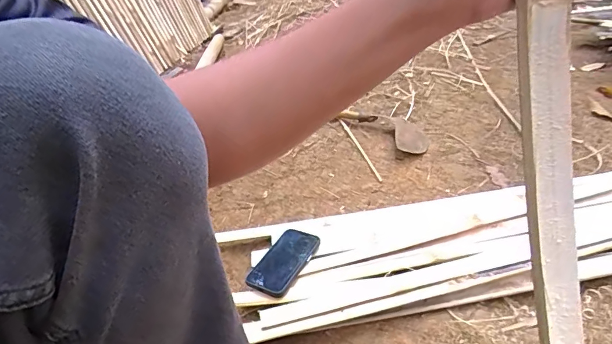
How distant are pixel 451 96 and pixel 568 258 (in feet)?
3.544

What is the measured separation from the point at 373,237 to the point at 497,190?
0.950 feet

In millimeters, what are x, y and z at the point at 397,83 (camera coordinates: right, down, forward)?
(298, -287, 1395)

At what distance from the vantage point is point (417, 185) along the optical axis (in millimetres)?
943

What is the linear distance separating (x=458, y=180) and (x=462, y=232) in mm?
198

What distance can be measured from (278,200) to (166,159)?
0.740 metres

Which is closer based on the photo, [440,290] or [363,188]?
[440,290]

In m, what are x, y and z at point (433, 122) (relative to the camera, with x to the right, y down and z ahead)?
(0.347, -0.135, 1.170)

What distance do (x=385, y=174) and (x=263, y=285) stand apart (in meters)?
0.421

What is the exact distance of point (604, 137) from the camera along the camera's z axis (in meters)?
1.005

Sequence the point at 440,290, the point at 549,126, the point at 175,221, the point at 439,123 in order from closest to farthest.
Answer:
the point at 175,221 < the point at 549,126 < the point at 440,290 < the point at 439,123

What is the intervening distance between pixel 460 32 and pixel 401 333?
1338 mm

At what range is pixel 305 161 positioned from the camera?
1.090m

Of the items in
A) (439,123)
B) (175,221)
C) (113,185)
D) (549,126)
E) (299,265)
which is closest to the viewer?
(113,185)

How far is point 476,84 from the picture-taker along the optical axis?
1338 mm

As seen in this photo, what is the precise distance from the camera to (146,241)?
0.226 meters

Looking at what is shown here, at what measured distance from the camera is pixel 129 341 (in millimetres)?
247

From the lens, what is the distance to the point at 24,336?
8.06 inches

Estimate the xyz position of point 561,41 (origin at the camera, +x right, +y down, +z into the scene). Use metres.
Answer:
(0.161, -0.082, 0.270)

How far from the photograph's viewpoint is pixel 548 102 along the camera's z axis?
27.4 centimetres

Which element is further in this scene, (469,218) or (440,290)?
(469,218)

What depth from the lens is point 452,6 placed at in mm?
284

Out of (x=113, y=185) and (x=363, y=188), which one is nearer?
(x=113, y=185)
